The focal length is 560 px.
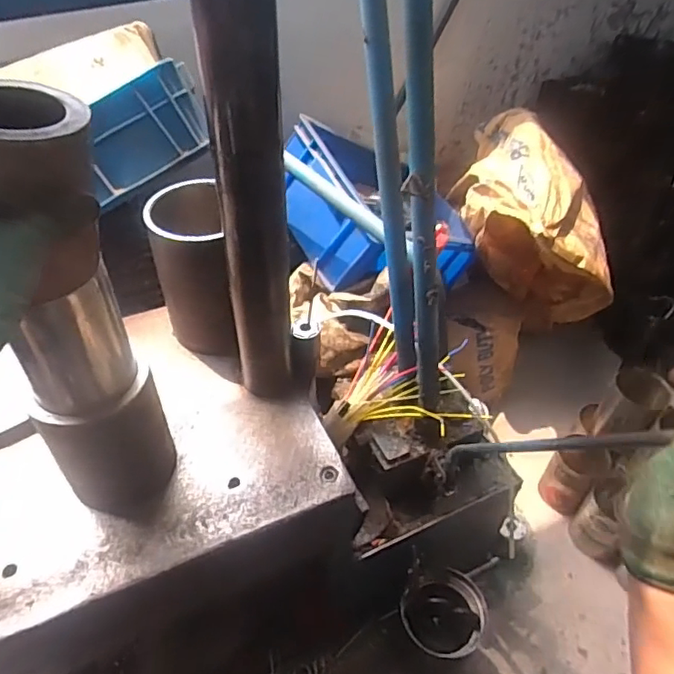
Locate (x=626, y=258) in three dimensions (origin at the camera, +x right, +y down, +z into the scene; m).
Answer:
(0.696, -0.190, 1.360)

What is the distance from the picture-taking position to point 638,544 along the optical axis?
342 millimetres

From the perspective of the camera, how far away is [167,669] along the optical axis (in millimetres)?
802

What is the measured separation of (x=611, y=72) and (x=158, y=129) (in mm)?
1159

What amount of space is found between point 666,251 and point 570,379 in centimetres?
38.8

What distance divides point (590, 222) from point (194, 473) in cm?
89.0

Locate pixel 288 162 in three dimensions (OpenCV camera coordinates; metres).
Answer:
(-0.072, -0.257, 0.827)

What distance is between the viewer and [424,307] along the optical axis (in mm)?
636

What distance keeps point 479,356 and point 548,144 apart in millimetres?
434

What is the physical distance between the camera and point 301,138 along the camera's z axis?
0.94 meters

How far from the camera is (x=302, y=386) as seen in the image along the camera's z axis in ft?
2.30

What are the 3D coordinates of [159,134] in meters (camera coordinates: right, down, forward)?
(-0.237, -0.270, 0.744)

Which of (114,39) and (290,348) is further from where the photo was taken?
(114,39)

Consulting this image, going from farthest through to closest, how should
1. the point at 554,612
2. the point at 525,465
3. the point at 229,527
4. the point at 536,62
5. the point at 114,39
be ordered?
the point at 536,62, the point at 525,465, the point at 554,612, the point at 114,39, the point at 229,527

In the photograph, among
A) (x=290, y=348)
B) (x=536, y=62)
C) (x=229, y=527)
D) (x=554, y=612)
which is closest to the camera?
(x=229, y=527)

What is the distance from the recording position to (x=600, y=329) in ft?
4.83

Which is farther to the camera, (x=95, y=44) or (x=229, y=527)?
(x=95, y=44)

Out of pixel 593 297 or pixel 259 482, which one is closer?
pixel 259 482

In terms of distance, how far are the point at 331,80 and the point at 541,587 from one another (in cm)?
106.3

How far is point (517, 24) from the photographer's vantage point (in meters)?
1.25

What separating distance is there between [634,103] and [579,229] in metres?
0.49

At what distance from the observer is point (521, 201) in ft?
3.31

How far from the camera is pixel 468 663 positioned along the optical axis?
2.920 ft
